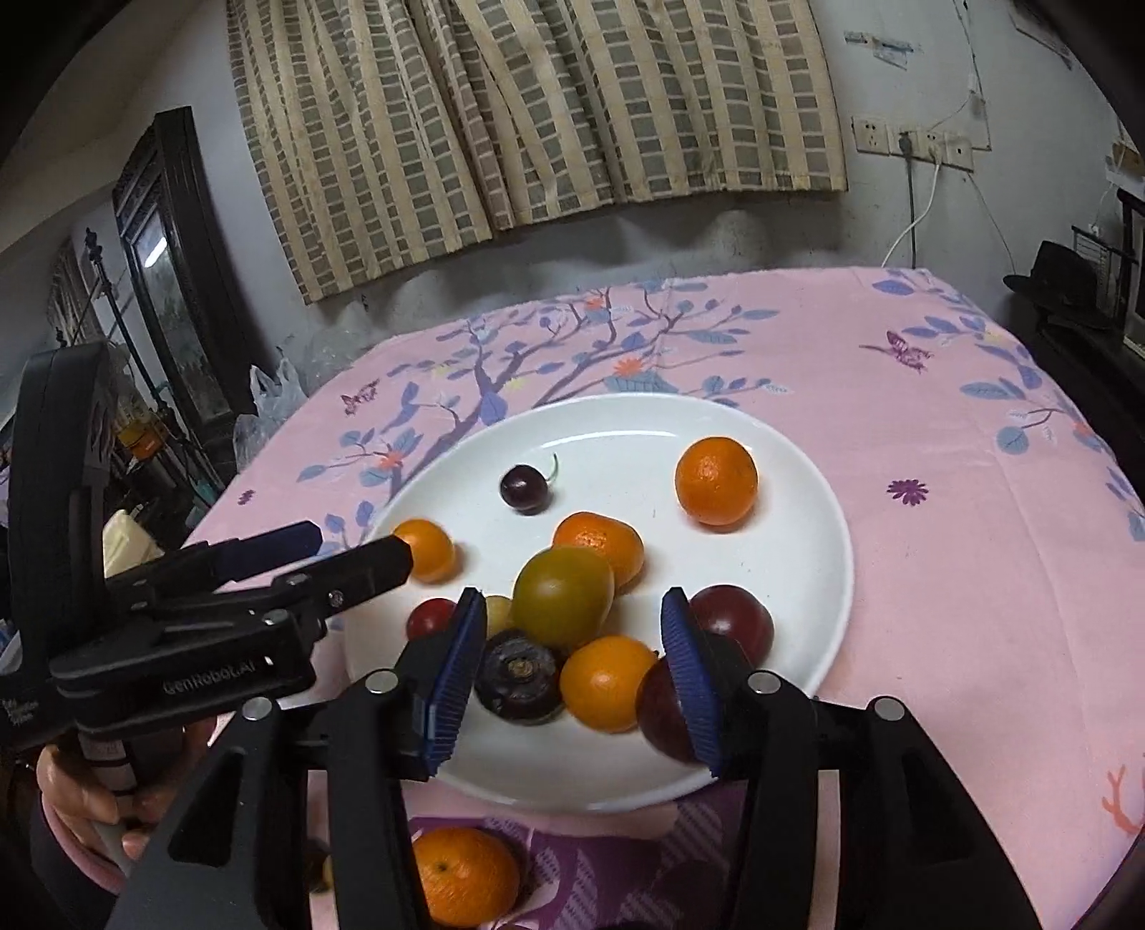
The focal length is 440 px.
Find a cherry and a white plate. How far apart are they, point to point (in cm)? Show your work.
Cherry: at (525, 488), depth ~ 25.9 cm
White plate: at (801, 572), depth ~ 18.4 cm
Offset across the image ~ 14.0 cm
Depth offset = 25.9 - 18.4 = 7.5 cm
Straight-line distance = sqrt(offset across the image**2 + depth offset**2) = sqrt(14.0**2 + 7.5**2) = 15.9 cm
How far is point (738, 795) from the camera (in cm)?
12.8
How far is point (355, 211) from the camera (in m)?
0.889
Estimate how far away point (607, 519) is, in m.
0.203
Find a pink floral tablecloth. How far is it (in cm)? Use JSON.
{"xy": [930, 501], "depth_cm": 19.2}
